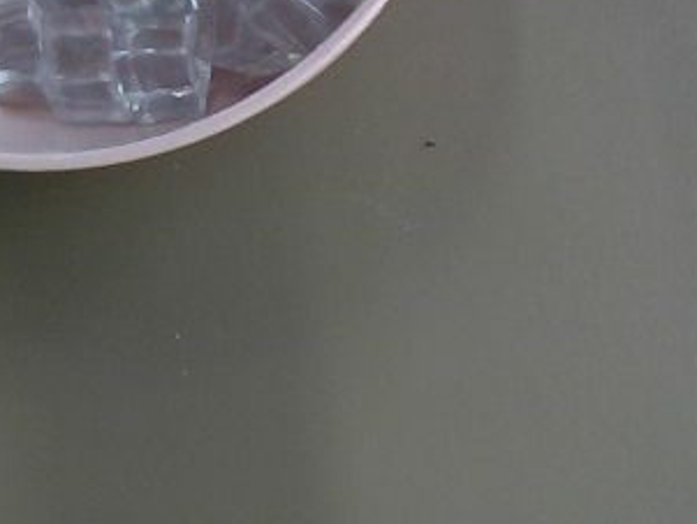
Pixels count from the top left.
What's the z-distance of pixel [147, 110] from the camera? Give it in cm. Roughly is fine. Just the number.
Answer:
29
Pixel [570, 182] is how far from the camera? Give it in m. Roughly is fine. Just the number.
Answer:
0.33
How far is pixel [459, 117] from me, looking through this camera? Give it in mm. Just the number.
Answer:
332
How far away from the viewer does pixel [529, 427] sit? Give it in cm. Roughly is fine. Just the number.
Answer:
33
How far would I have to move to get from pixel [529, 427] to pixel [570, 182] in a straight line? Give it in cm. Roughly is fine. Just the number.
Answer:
8
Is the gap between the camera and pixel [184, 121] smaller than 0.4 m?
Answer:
Yes.
